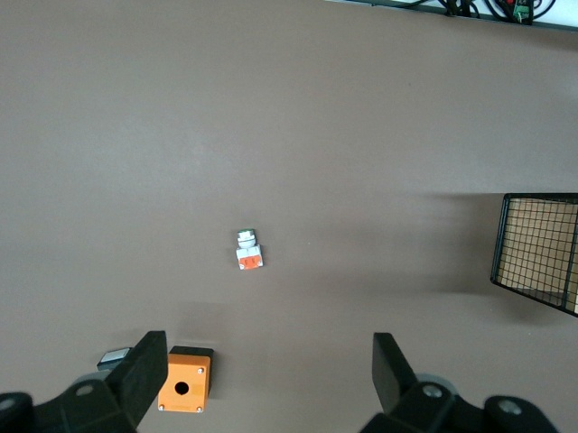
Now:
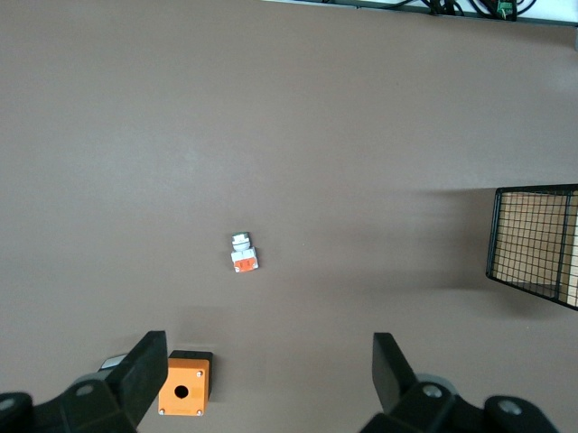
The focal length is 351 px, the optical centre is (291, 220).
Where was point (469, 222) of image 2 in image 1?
[475, 226]
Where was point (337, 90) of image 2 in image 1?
[348, 89]
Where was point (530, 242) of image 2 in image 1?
[538, 249]
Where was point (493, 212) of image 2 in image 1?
[500, 217]
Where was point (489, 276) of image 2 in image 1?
[493, 281]
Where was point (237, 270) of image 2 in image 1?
[242, 267]
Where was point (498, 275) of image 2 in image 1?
[503, 281]
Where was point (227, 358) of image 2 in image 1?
[228, 355]
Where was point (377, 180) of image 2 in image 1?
[386, 182]
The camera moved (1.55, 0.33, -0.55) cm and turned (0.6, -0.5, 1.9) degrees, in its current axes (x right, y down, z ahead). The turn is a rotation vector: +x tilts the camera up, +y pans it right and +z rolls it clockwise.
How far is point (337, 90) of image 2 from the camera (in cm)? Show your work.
In image 1: (348, 89)
Lens distortion: small
Corrected for the turn = (348, 89) rotated by (-0.6, 0.5, -1.9) degrees = (347, 91)
Parallax in x = 347 - 337 = 10 px
Pixels from centre = 347 - 291 = 56 px
Depth = (focal length * move right - pixels from centre * move ahead) / parallax = (351 * 1.55 - 56 * (-0.55)) / 10 = (544.05 - (-30.8)) / 10 = 574.85 / 10 = 57.5 cm
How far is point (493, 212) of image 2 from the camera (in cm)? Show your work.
In image 1: (500, 217)
Lens distortion: small
Corrected for the turn = (500, 217) rotated by (-0.6, 0.5, -1.9) degrees = (504, 214)
Parallax in x = 504 - 493 = 11 px
Pixels from centre = 504 - 291 = 213 px
Depth = (focal length * move right - pixels from centre * move ahead) / parallax = (351 * 1.55 - 213 * (-0.55)) / 11 = (544.05 - (-117.15)) / 11 = 661.2 / 11 = 60.1 cm
